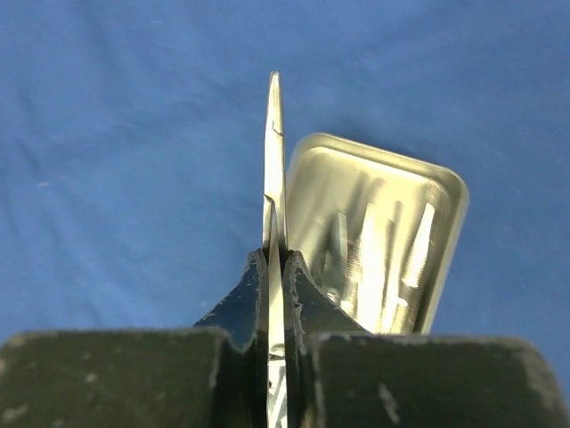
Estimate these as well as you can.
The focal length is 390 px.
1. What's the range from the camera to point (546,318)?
~20 centimeters
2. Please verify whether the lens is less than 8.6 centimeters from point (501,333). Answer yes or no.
No
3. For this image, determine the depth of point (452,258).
~21 centimeters
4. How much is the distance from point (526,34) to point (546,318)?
~16 centimeters
